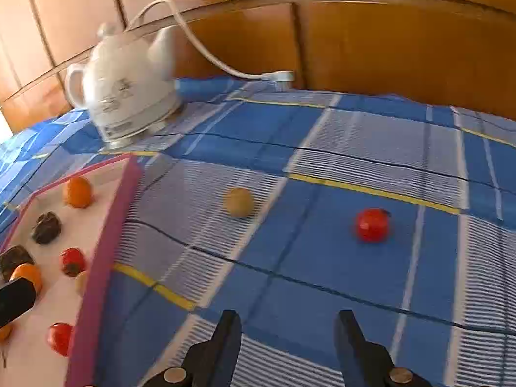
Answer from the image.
**Question:** Pushing a blind up over this picture from the bottom, which disappears first: the red fruit @ column 72, row 259 or the orange @ column 77, row 191?
**Answer:** the red fruit

**Question:** If the orange @ column 77, row 191 and the red tomato @ column 370, row 221 were swept rightward together in the camera's view, which of the red tomato @ column 370, row 221 or the orange @ column 77, row 191 would be at the back, liable to be bumped from behind?
**Answer:** the orange

**Question:** For someone facing the camera, would it be right to tell them the orange @ column 77, row 191 is on their right compared to the red tomato @ column 370, row 221?
**Answer:** yes

**Question:** Reading the image line by line, starting at the top like a page of text, which of the orange @ column 77, row 191 or the red fruit @ column 72, row 259 comes later?
**Answer:** the red fruit

**Question:** If only the left half of the picture were blacked out, would the red fruit @ column 72, row 259 be mostly blacked out too?
**Answer:** yes

